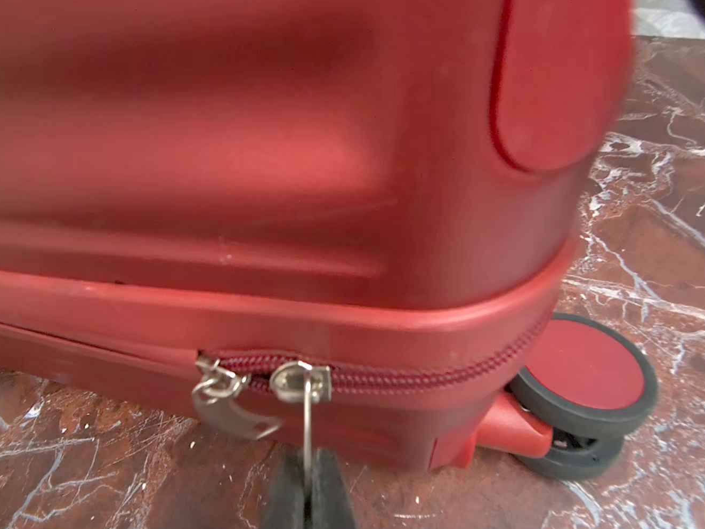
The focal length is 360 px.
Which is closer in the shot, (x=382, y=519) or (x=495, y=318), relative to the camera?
(x=495, y=318)

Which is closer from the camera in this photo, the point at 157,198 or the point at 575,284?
the point at 157,198

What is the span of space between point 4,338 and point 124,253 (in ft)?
0.338

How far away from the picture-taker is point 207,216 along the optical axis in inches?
2.86

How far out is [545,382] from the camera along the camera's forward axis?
16.0cm

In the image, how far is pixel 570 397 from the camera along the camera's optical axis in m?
0.156

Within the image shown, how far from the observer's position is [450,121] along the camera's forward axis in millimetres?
58

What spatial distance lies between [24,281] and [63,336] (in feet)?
0.079

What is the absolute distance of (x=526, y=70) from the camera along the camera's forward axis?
5.6 centimetres

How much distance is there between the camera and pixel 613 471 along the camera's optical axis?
0.603 ft

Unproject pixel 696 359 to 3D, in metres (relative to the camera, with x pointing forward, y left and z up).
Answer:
(0.218, -0.183, -0.048)

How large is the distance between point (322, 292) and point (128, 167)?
48 mm

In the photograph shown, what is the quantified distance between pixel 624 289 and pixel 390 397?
221 mm

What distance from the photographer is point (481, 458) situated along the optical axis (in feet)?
0.620

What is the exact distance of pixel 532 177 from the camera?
67mm

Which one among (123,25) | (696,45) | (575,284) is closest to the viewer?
(123,25)

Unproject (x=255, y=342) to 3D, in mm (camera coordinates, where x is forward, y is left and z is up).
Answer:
(97, 27, -20)

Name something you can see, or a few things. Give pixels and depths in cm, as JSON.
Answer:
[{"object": "suitcase", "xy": [187, 141], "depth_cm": 6.4}, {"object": "corner wheel", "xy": [585, 373], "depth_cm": 16.4}, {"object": "zippers", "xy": [408, 376], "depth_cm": 9.6}]
